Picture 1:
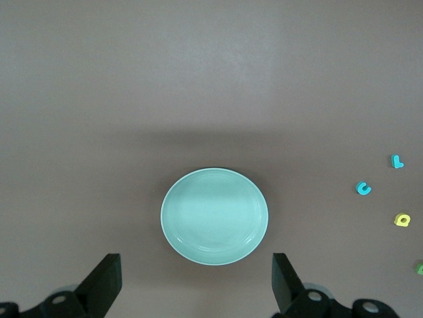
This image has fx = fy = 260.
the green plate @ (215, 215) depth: 494 mm
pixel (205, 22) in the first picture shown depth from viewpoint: 410 mm
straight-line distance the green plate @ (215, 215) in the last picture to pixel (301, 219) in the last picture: 168 mm
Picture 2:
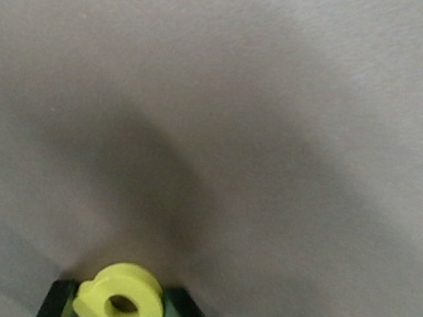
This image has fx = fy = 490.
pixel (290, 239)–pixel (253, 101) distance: 43 mm
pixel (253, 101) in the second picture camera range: 133 mm
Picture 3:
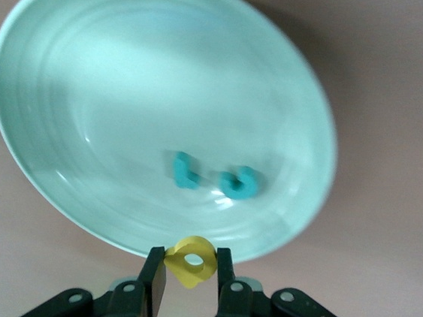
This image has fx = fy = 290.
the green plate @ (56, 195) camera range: 213 mm
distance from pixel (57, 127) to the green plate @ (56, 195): 53 mm
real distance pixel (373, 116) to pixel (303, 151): 42 mm
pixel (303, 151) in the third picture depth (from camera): 163 mm
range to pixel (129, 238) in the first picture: 513 mm
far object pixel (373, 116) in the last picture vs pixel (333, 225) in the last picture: Pixel (333, 225) in the last picture
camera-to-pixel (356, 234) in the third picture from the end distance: 508 mm
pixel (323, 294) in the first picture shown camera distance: 104 mm
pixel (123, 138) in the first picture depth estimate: 460 mm
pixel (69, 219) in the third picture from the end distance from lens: 503 mm
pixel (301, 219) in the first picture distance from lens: 500 mm
